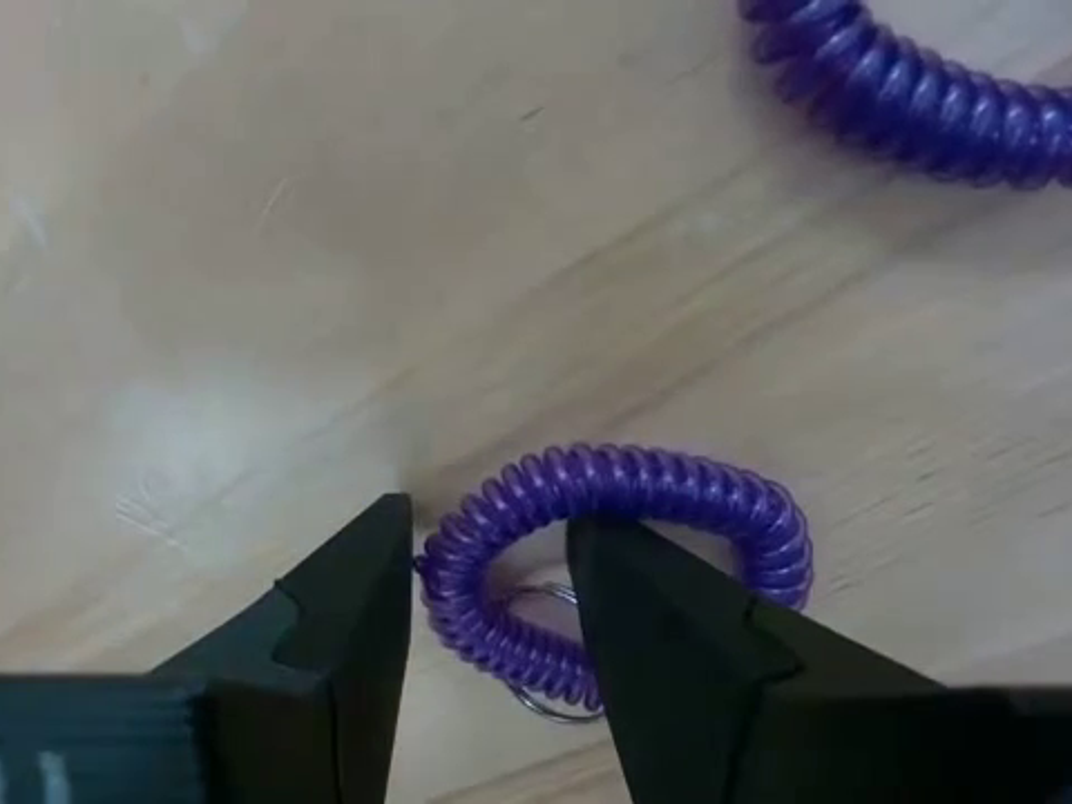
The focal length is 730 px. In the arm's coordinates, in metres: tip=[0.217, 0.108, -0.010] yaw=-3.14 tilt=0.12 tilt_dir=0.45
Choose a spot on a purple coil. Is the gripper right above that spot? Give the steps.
Purple coil: at (621, 479)
Spot straight below the gripper: (510, 535)
Gap right in the picture ≈ 0.013 m
Gap up in the picture ≈ 0.017 m
Picture right, in the arm's axes = (cos(yaw), sin(yaw)) = (cos(-3.14), sin(-3.14)) = (-1.000, -0.002)
Picture up, in the arm's axes = (-sin(yaw), cos(yaw)) = (0.002, -1.000)
Move = gap right × picture right + gap up × picture up = 0.013 × (-1.000, -0.002) + 0.017 × (0.002, -1.000) = (-0.013, -0.017) m
Goal = tip + move = (0.217, 0.108) + (-0.013, -0.017) = (0.204, 0.091) m
Distance to move = √((-0.013)² + (-0.017)²) = 0.021 m
Lined up (within 0.02 m)? 0.021 ≥ 0.02, so no
